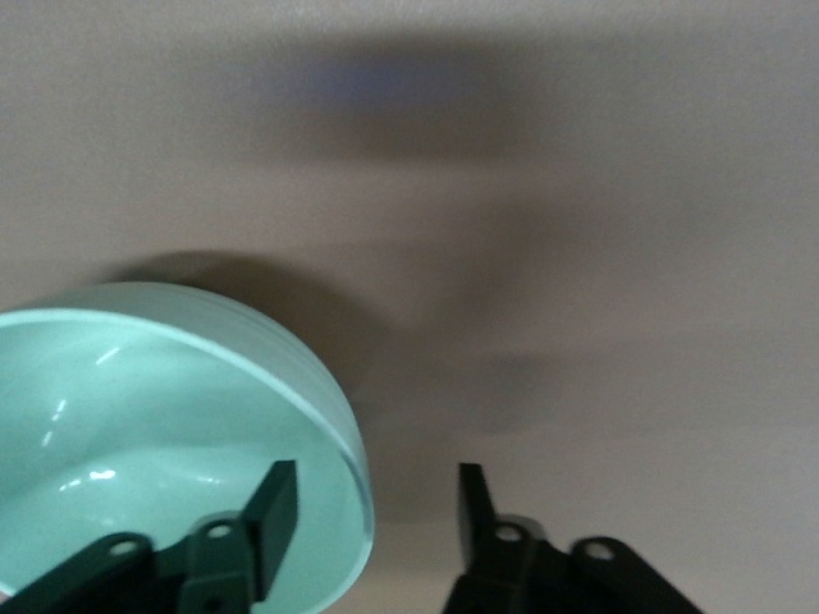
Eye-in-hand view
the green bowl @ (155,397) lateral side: left
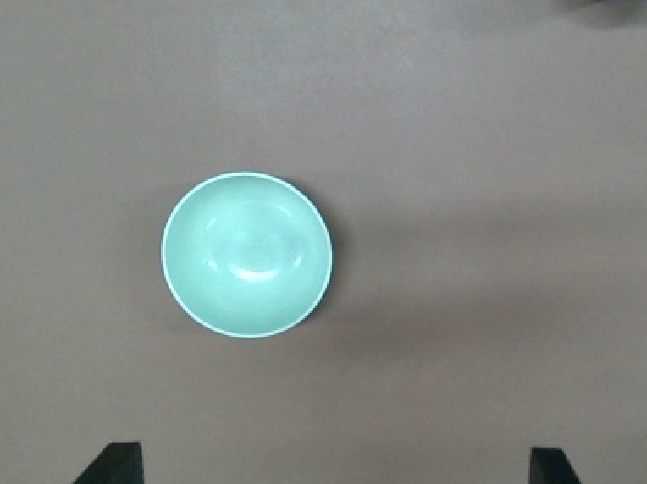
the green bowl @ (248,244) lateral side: left
